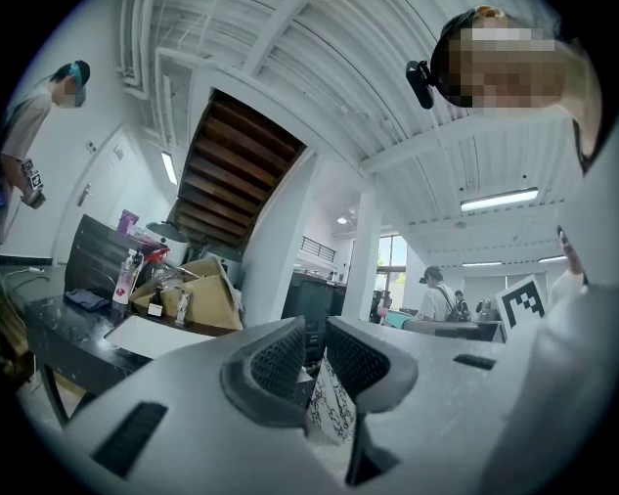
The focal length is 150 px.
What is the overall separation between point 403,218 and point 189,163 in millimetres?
3581

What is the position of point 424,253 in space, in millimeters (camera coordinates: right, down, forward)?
(3306, 185, 3589)

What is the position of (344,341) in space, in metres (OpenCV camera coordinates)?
(0.022, 0.060, 0.083)

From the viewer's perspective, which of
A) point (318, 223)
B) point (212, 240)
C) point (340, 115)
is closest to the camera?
point (340, 115)

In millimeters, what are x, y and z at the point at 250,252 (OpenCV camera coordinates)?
(-934, 86, 2260)

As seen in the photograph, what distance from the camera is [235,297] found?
725 mm

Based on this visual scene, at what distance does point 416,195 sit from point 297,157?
1.89 meters

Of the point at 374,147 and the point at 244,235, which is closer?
the point at 374,147

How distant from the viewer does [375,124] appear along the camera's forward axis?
3.917 feet

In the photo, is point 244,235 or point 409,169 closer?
point 409,169

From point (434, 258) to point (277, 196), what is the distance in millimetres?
4908

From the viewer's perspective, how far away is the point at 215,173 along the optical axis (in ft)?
5.33

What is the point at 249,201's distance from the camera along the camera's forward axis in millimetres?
2102

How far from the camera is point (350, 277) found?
1637mm

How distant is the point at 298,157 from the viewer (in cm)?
167.7

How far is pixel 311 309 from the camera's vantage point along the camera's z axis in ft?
4.49

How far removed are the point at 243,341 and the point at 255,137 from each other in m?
2.03

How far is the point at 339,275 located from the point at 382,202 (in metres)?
2.66

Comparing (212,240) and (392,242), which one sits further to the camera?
(392,242)

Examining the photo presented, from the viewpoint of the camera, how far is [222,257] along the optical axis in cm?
155.7

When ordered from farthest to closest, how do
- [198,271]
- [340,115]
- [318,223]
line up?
[318,223]
[340,115]
[198,271]

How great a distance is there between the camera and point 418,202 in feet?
6.95

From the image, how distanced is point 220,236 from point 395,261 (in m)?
5.28
